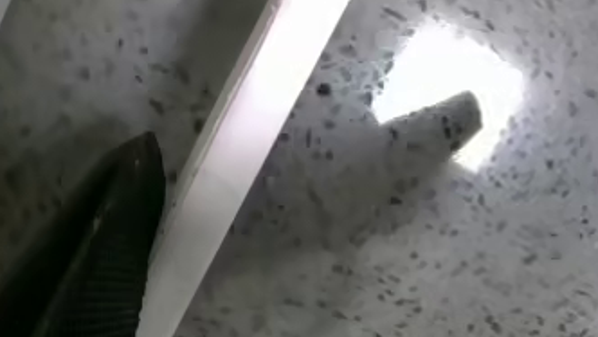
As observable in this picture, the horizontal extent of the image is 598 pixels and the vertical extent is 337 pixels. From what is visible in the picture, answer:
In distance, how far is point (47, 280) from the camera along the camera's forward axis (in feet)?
0.27

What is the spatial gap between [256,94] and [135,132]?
0.144 feet

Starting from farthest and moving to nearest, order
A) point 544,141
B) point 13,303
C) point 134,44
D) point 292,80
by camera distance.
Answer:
point 544,141 → point 134,44 → point 292,80 → point 13,303

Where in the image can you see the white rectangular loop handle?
[229, 96]

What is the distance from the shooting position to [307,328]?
0.16 metres

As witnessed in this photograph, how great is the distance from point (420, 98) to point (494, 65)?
0.070 feet

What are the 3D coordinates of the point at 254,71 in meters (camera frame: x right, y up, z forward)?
(-0.008, 0.017, 0.106)

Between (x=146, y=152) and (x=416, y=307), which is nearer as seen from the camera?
(x=146, y=152)

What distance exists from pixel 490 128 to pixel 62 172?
0.11m

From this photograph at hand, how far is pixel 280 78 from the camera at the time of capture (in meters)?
0.11

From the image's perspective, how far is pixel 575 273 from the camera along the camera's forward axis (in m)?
0.17

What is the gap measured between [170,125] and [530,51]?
93mm

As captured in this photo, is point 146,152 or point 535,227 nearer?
point 146,152

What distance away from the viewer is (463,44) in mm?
145

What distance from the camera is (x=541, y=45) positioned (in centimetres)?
14.8

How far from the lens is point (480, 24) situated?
0.14 m

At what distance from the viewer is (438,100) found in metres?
0.15

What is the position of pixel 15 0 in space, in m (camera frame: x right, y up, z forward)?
(-0.060, 0.036, 0.129)
